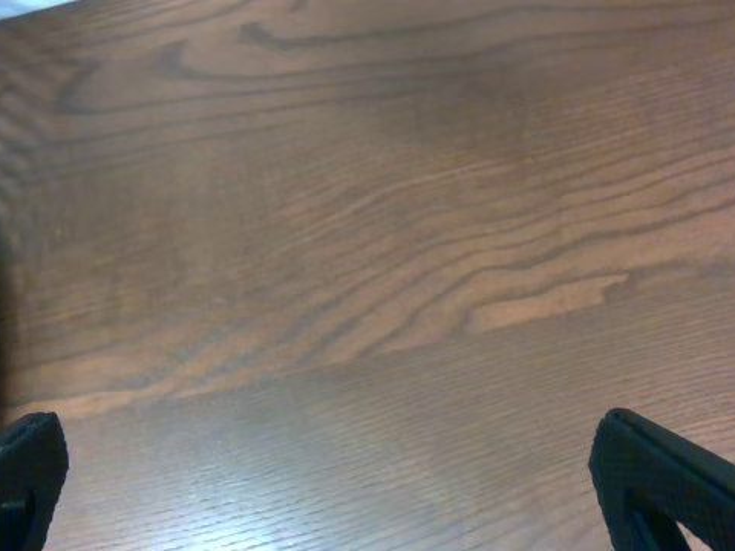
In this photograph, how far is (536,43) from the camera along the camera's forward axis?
399 millimetres

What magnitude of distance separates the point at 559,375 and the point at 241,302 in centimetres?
23.6

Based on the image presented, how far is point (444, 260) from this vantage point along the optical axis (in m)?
0.37

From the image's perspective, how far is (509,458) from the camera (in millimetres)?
352

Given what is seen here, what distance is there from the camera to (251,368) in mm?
362

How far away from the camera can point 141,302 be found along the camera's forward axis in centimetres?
37.0

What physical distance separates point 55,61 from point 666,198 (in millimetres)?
501

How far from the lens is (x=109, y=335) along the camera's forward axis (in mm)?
366

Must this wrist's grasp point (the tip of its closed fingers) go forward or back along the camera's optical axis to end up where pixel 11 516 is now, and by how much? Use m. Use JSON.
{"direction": "back", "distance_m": 0.020}

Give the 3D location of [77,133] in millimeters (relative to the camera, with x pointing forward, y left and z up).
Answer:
(391, 240, 117)

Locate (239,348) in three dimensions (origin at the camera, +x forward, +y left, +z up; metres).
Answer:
(0.364, 0.095, -0.054)

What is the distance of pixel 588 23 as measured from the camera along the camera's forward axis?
1.314 ft

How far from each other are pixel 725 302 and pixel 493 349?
0.17 m

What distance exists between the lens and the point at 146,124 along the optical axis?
391mm

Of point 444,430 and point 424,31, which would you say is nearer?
point 444,430

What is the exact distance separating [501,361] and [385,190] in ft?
0.50

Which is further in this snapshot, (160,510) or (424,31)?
(424,31)

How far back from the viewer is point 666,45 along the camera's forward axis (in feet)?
1.30

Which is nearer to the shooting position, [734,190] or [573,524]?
[573,524]

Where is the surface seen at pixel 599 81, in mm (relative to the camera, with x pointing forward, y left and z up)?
(393, -178, 149)

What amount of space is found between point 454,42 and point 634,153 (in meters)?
0.16

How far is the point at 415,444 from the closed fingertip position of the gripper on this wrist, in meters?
0.28

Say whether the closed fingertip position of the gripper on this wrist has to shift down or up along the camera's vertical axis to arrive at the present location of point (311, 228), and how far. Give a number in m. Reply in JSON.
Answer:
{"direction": "up", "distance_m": 0.070}

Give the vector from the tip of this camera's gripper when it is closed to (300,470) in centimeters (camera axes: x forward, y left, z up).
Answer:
(25.6, 4.0, -10.4)

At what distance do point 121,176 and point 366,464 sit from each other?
0.29 metres
